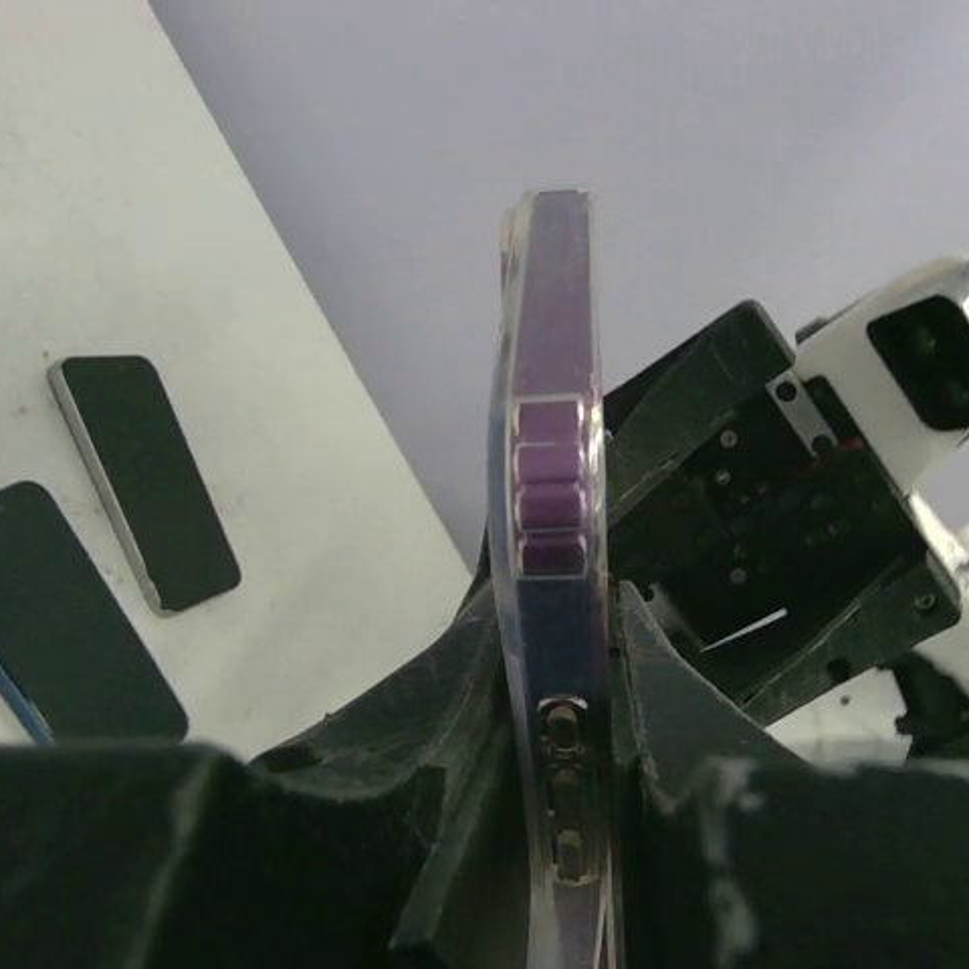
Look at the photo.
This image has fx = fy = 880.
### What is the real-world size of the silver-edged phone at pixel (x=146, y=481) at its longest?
I'd guess 5.7 inches.

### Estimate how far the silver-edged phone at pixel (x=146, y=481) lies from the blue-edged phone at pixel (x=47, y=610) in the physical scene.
About 4.1 inches, straight-line.

